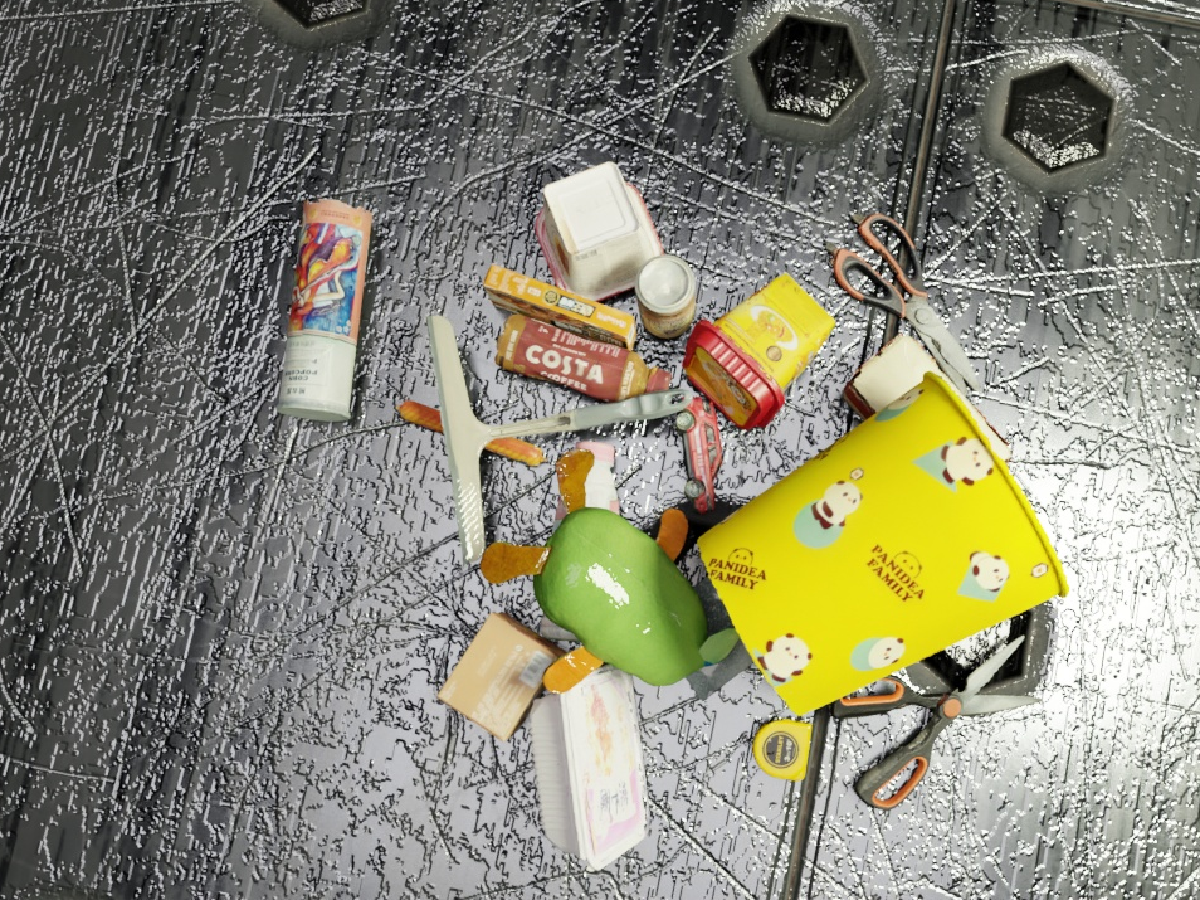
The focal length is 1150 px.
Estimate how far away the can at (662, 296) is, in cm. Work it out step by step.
Edge pixels: (666, 254), (666, 339)
Actual size ≈ 8.5 cm
Size in the image = 339 - 254 = 85 px
Distance from the camera = focal length × actual size / size in the image = 1150 × 8.5 / 85 = 115.0 cm
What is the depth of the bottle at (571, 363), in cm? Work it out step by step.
Edge pixels: (499, 334), (666, 388)
Actual size ≈ 17.8 cm
Size in the image = √((666 - 499)² + (388 - 334)²) = 176 px
Distance from the camera = focal length × actual size / size in the image = 1150 × 17.8 / 176 = 116.3 cm
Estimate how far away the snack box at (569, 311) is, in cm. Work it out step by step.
Edge pixels: (483, 280), (636, 337)
Actual size ≈ 16.5 cm
Size in the image = √((636 - 483)² + (337 - 280)²) = 163 px
Distance from the camera = focal length × actual size / size in the image = 1150 × 16.5 / 163 = 116.4 cm
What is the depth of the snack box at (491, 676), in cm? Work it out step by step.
Edge pixels: (530, 629), (469, 720)
Actual size ≈ 10.5 cm
Size in the image = √((530 - 469)² + (720 - 629)²) = 110 px
Distance from the camera = focal length × actual size / size in the image = 1150 × 10.5 / 110 = 109.8 cm
